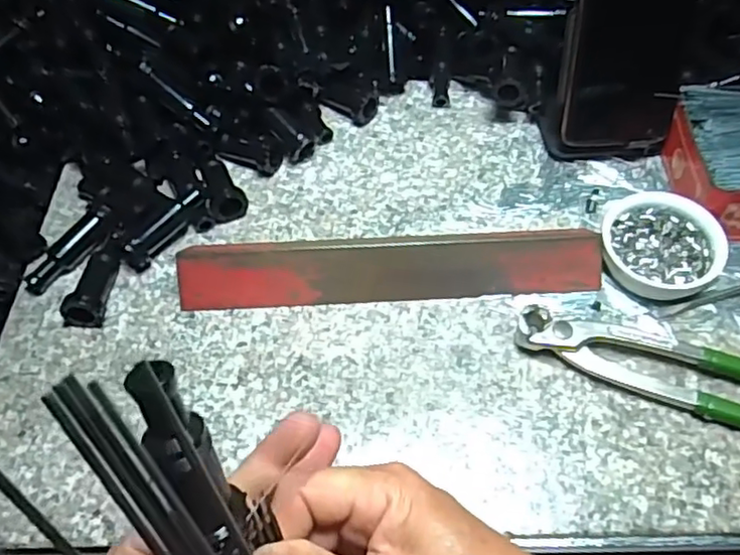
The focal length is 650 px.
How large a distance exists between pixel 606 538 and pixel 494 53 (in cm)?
34.0

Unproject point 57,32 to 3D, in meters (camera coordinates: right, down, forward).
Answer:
(-0.223, -0.175, 0.471)

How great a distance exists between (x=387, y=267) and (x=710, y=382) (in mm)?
200

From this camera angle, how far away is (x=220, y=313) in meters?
0.406

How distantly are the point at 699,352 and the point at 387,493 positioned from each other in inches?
8.78

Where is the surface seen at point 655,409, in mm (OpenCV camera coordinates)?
(160, 74, 360)

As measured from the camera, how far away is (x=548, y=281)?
40.4 cm

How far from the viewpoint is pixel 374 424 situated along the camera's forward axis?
362mm

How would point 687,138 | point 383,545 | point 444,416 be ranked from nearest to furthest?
point 383,545
point 444,416
point 687,138

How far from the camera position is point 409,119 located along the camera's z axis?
1.653 feet

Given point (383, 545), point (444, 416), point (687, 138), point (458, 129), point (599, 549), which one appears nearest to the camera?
point (383, 545)

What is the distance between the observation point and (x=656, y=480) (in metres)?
0.339

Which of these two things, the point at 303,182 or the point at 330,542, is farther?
the point at 303,182

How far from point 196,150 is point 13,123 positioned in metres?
0.127

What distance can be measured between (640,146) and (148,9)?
0.375 meters

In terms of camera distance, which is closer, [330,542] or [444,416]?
[330,542]

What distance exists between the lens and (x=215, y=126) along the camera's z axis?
46.8 cm

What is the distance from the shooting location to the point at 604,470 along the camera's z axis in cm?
34.2

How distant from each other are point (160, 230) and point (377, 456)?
200 mm

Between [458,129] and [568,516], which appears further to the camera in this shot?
[458,129]

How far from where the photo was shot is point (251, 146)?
0.475 metres

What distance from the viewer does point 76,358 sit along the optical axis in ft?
1.280

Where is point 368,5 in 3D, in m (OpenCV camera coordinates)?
(0.000, -0.205, 0.490)
